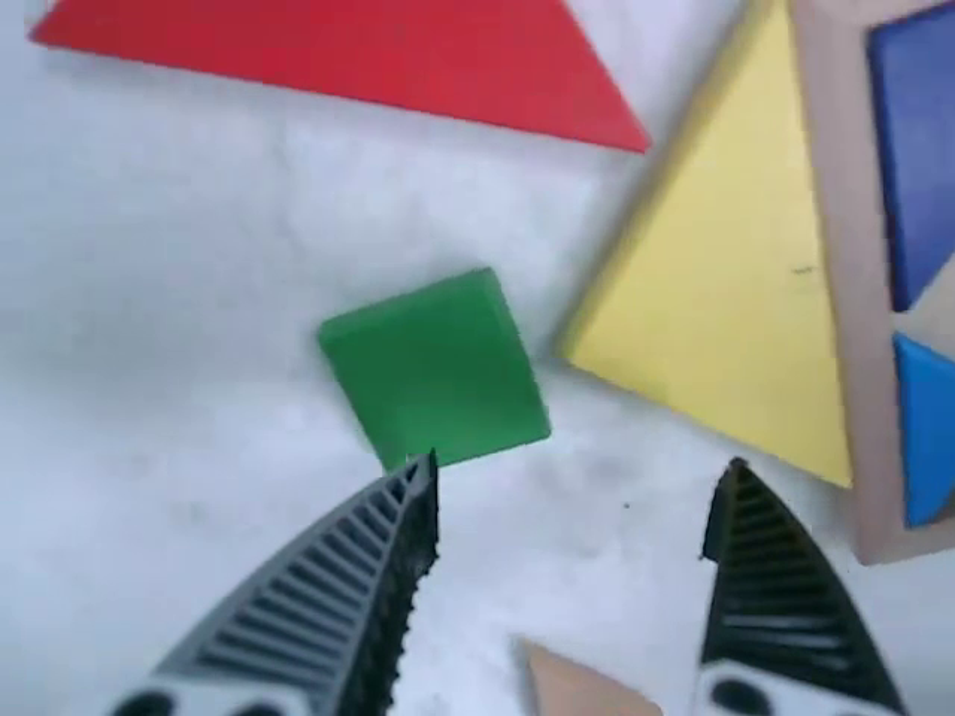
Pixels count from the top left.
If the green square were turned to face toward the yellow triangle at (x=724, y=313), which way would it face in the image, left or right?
right
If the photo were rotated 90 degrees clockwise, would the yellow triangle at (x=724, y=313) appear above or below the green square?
below
